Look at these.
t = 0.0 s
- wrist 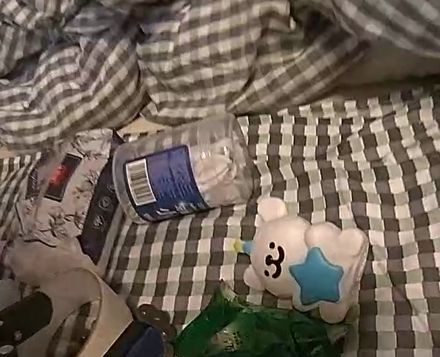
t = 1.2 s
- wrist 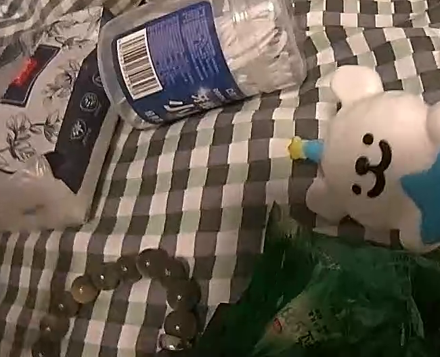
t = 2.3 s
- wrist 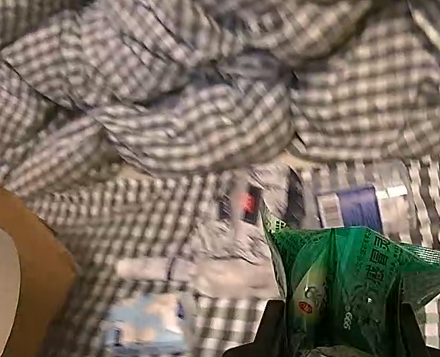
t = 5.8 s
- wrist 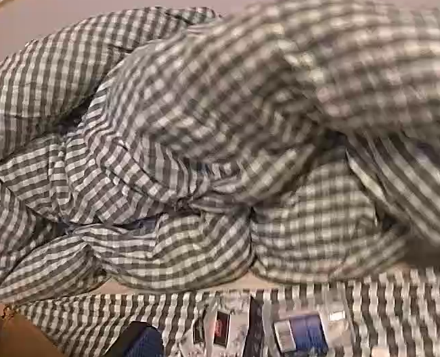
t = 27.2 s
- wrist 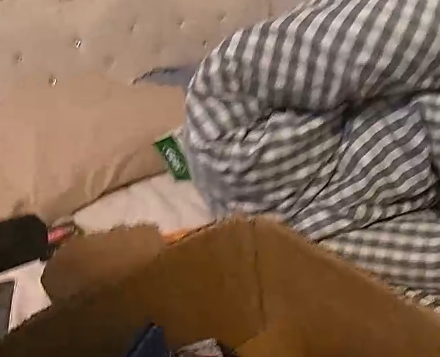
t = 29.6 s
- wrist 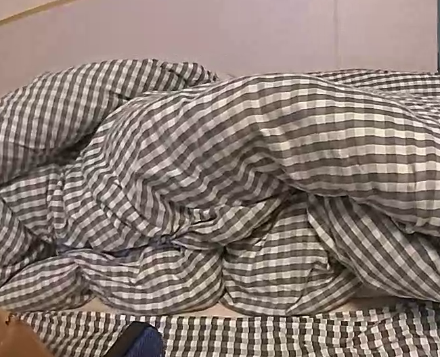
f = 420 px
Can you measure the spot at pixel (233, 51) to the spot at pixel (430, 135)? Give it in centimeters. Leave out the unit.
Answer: 107
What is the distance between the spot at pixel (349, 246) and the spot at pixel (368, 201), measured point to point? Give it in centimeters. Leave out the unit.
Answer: 8
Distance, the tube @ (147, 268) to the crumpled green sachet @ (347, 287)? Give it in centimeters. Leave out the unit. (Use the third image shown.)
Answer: 31
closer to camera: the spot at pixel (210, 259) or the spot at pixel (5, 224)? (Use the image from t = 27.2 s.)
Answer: spot at pixel (5, 224)
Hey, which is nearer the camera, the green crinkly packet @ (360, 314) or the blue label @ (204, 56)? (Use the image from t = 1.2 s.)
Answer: green crinkly packet
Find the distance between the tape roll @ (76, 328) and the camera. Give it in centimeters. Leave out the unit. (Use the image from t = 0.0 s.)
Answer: 26
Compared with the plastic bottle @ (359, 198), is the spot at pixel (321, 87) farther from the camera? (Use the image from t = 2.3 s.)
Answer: yes
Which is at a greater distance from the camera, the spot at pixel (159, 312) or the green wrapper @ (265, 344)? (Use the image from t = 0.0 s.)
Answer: spot at pixel (159, 312)
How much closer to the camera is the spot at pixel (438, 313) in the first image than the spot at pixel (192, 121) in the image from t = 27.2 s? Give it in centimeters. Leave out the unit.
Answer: 24
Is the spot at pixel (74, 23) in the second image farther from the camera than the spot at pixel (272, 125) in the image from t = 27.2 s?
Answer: no
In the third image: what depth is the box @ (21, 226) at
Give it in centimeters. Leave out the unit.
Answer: 34
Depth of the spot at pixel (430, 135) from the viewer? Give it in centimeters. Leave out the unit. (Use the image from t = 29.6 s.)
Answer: 37
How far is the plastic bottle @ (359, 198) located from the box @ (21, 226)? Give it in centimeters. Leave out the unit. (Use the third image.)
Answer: 29
